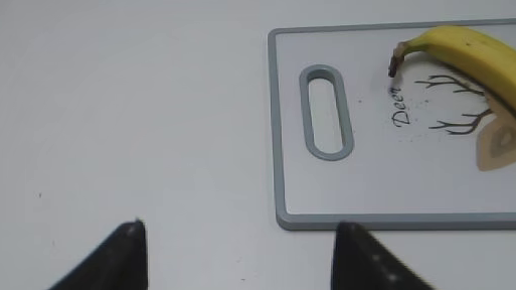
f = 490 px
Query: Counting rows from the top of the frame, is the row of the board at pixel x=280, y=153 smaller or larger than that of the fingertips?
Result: Smaller.
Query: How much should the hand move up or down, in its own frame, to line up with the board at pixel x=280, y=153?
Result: 92 mm down.
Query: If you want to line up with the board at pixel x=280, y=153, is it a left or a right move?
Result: Right.
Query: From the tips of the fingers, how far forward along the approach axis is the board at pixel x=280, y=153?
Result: About 277 mm.
